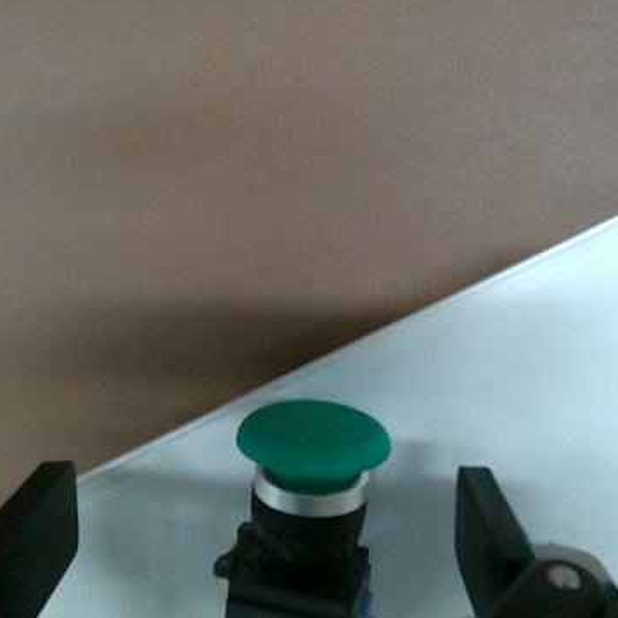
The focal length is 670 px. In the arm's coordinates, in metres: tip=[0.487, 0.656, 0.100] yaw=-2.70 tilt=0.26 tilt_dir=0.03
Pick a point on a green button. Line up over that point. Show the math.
Green button: at (315, 445)
Spot straight below the gripper: (273, 485)
Offset right in the image ≈ 0.010 m
Offset up in the image ≈ 0.009 m
Image right, in the arm's axes = (cos(yaw), sin(yaw)) = (cos(-2.70), sin(-2.70)) = (-0.904, -0.427)
Image up, in the arm's axes = (-sin(yaw), cos(yaw)) = (0.427, -0.904)
Move = offset right × image right + offset up × image up = 0.010 × (-0.904, -0.427) + 0.009 × (0.427, -0.904) = (-0.005, -0.012) m
Goal = tip + move = (0.487, 0.656) + (-0.005, -0.012) = (0.482, 0.644) m
Length of the move = √((-0.005)² + (-0.012)²) = 0.013 m
Lined up before the move (within 0.02 m)? 0.013 < 0.02, so yes
